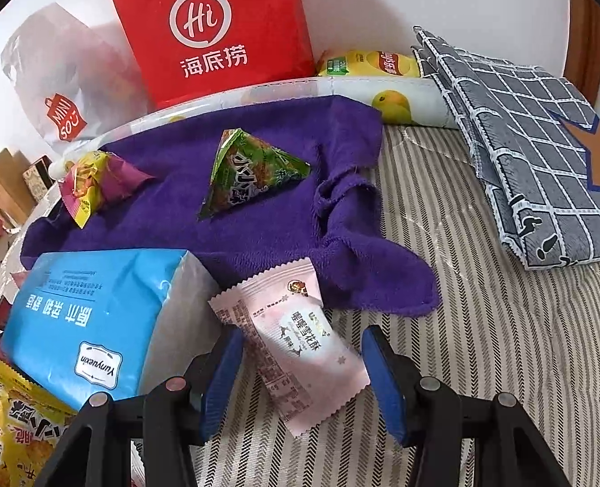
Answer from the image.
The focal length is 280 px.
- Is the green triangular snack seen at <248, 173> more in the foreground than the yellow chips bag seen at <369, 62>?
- yes
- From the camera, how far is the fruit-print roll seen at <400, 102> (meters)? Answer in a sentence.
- Looking through the camera, the fruit-print roll seen at <400, 102> is about 0.246 meters away.
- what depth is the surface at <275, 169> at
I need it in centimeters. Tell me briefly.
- The depth of the surface at <275, 169> is 20.0 centimeters.
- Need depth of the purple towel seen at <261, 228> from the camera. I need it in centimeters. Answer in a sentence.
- Seen from the camera, the purple towel seen at <261, 228> lies at a depth of 18.8 centimeters.
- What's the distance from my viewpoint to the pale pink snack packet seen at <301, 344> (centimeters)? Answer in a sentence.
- The distance from the camera to the pale pink snack packet seen at <301, 344> is 11.5 centimeters.
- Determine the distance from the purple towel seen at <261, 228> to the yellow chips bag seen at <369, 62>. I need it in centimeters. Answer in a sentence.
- The distance of the purple towel seen at <261, 228> from the yellow chips bag seen at <369, 62> is about 28.8 centimeters.
